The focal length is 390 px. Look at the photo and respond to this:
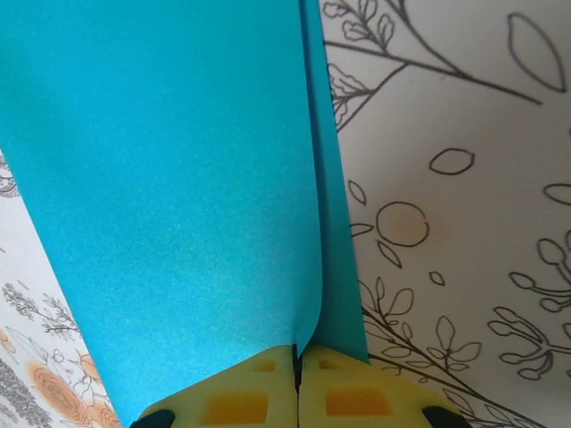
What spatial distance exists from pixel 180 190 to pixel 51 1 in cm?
4.7

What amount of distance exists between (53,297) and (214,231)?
0.10 metres

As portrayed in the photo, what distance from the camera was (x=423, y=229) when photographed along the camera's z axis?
6.5 cm

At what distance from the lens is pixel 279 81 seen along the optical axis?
2.55 inches

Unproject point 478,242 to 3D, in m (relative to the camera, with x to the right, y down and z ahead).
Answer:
(0.031, 0.005, 0.062)

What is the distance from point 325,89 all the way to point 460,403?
68 mm

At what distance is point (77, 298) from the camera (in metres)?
0.13

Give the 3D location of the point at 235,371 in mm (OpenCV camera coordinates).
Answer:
(-10, 31, 76)

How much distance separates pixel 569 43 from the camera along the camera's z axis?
0.05 m

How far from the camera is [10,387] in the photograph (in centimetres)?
22.6

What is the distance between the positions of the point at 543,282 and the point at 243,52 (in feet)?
0.20

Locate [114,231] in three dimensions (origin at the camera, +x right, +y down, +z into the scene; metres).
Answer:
(-0.045, 0.005, 0.102)

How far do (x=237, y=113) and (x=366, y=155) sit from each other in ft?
0.08

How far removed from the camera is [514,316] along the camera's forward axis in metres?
0.06

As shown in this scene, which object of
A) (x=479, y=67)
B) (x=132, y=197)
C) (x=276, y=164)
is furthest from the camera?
(x=132, y=197)

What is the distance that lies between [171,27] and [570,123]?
0.07 meters

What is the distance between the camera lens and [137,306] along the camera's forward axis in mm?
112

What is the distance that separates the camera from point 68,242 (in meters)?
0.12

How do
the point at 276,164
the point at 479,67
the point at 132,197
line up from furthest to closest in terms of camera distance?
the point at 132,197 > the point at 276,164 > the point at 479,67

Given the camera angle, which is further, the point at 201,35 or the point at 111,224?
the point at 111,224

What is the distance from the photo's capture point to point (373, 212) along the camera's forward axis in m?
0.07

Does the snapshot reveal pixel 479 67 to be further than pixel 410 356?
No

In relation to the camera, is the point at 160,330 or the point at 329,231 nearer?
the point at 329,231
